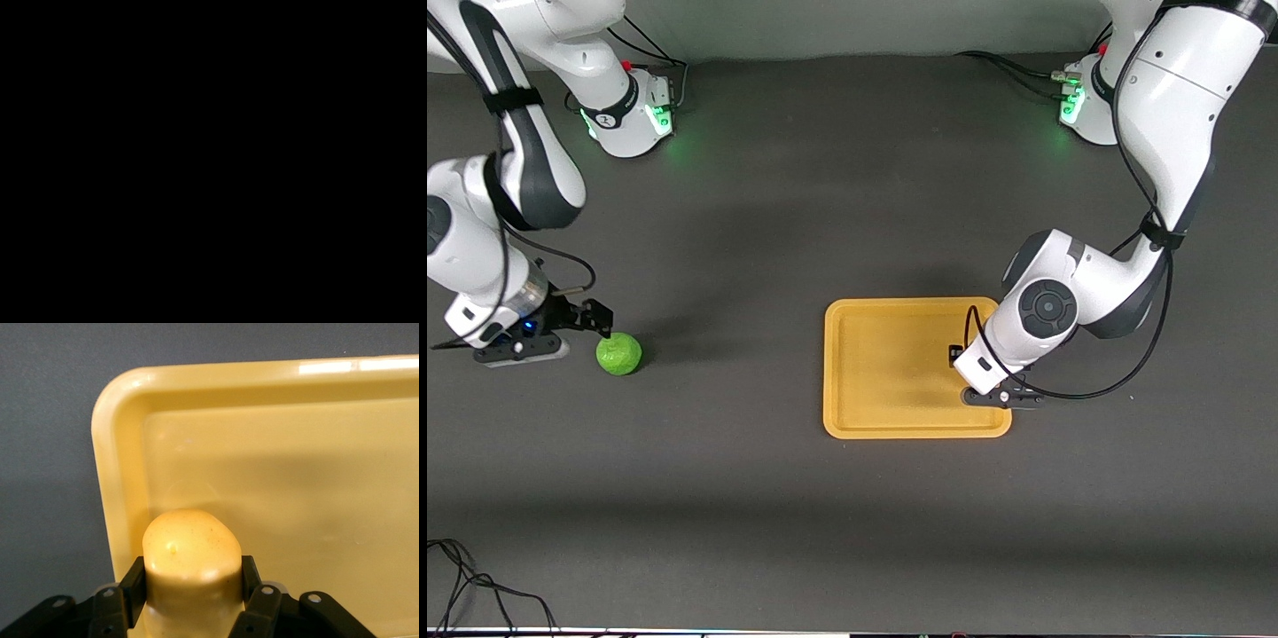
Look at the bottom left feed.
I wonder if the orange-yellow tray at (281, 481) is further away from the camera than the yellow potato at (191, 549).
yes
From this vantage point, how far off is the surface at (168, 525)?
Close to 15.1 cm.
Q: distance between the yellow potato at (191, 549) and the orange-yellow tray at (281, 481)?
My estimate is 9.5 cm.
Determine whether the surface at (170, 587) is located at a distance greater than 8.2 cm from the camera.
yes
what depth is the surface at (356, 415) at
Around 19.0 cm.
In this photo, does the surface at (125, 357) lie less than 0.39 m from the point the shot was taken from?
yes
